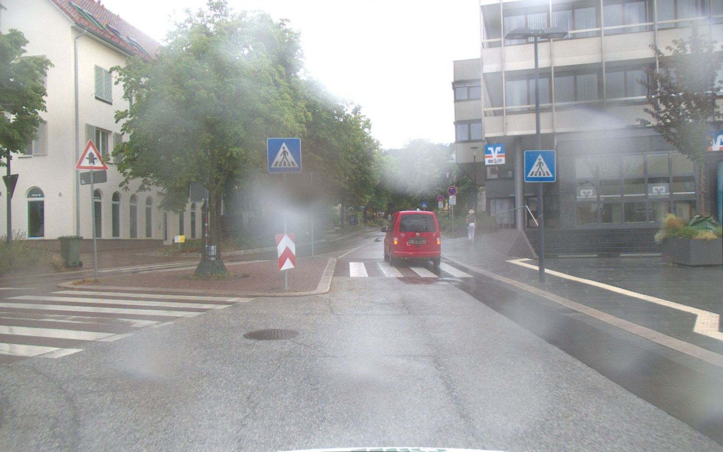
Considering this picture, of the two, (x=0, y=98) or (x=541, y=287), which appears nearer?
(x=541, y=287)

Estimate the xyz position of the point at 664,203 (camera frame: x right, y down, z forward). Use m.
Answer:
(13.22, -0.81, 27.07)

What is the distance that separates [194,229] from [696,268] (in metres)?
33.3

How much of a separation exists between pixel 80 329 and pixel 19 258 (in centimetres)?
1256

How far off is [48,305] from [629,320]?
10563 millimetres

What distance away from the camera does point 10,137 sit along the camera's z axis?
1843cm

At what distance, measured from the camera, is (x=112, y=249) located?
32.1 m

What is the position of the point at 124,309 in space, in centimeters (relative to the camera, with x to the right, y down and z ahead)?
(-441, 150, 1104)

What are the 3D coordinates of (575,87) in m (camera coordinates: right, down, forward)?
(11.16, -6.86, 32.55)

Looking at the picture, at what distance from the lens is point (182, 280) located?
15670 millimetres

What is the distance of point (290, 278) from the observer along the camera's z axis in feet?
52.7

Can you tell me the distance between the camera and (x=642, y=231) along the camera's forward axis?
868 inches

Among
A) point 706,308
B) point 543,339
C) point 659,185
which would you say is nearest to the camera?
point 543,339

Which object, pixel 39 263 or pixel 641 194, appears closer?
pixel 39 263

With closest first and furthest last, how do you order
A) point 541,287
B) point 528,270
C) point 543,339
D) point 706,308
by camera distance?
point 543,339 < point 706,308 < point 541,287 < point 528,270

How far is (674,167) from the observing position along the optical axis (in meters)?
26.7

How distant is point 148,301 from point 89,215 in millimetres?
20558

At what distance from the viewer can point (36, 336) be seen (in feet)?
28.1

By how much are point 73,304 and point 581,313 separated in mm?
9477

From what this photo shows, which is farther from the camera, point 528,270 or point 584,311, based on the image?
point 528,270

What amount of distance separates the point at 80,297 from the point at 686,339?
11.5 meters

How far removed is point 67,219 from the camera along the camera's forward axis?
2916 cm

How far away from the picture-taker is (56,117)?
96.4 feet
